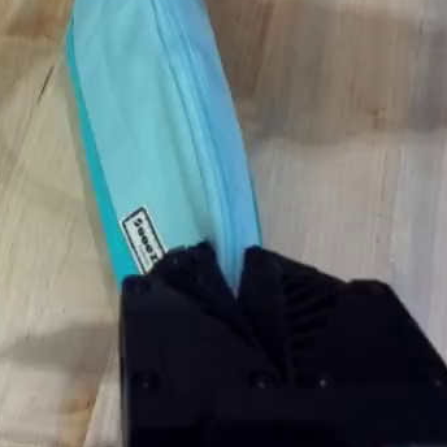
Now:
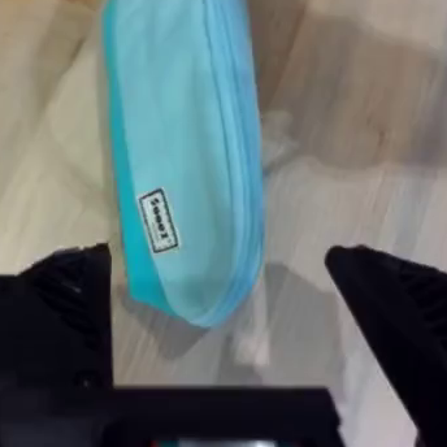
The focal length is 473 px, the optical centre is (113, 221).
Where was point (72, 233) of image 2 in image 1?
[60, 270]
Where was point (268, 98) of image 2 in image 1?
[248, 96]
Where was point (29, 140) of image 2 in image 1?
[5, 182]
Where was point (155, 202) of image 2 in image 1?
[138, 222]
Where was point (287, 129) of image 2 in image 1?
[274, 126]
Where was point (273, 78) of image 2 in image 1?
[249, 77]
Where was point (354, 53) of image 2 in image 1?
[330, 38]
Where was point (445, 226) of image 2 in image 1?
out of view
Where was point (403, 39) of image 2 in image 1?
[379, 14]
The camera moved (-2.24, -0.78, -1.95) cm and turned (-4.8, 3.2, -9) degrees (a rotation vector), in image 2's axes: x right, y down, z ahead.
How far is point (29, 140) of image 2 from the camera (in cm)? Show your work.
In image 1: (5, 182)
Lens distortion: small
Corrected for the turn = (5, 182) rotated by (4.8, -3.2, 9) degrees = (-14, 122)
Disparity in x = -14 − 29 = -43 px
Pixels from centre = -14 − 113 = -127 px
Depth = (focal length × move right − pixels from centre × move ahead) ÷ disparity = (473 × (-2.24) − (-127) × (-1.95)) ÷ (-43) = (-1059.52 − 247.65) ÷ (-43) = -1307.17 ÷ (-43) = 30.4 cm
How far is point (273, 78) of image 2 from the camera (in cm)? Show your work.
In image 1: (249, 77)
Lens distortion: small
Corrected for the turn = (249, 77) rotated by (4.8, -3.2, 9) degrees = (248, 57)
Disparity in x = 248 − 273 = -25 px
Pixels from centre = 248 − 113 = 135 px
Depth = (focal length × move right − pixels from centre × move ahead) ÷ disparity = (473 × (-2.24) − 135 × (-1.95)) ÷ (-25) = (-1059.52 − (-263.25)) ÷ (-25) = -796.27 ÷ (-25) = 31.9 cm
